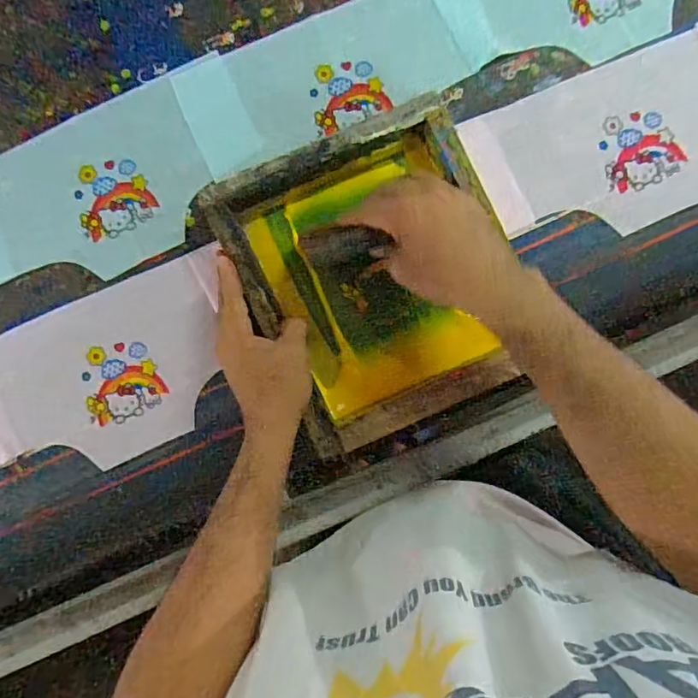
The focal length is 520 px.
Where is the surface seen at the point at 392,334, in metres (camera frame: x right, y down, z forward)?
(0.043, -0.015, 0.522)

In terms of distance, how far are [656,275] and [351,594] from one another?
410 millimetres

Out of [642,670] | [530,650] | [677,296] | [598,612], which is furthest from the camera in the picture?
[677,296]

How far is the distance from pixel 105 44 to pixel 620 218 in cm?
54.9

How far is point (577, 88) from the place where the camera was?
0.52 metres

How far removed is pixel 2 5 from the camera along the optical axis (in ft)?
1.74

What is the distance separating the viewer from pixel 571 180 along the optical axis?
0.52m

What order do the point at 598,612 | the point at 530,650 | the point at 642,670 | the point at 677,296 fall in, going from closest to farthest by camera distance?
the point at 642,670 < the point at 530,650 < the point at 598,612 < the point at 677,296

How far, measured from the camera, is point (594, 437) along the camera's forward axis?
0.38 m

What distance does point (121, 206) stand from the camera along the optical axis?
0.53m

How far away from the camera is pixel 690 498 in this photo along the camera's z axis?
0.36 m

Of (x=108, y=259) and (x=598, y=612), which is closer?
(x=598, y=612)

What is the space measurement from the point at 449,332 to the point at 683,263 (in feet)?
0.77

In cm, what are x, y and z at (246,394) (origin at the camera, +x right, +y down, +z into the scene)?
(-8.7, 3.9, 44.1)

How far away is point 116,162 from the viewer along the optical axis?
0.53 metres

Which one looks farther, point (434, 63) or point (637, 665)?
point (434, 63)

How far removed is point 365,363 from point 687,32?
46.3cm

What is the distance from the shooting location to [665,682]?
0.23m

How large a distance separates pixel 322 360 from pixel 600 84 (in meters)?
0.39

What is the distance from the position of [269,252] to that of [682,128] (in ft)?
1.41

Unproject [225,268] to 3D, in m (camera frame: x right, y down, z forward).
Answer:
(-0.112, -0.073, 0.469)

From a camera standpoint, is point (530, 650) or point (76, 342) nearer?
point (530, 650)

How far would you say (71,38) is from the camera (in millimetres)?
530
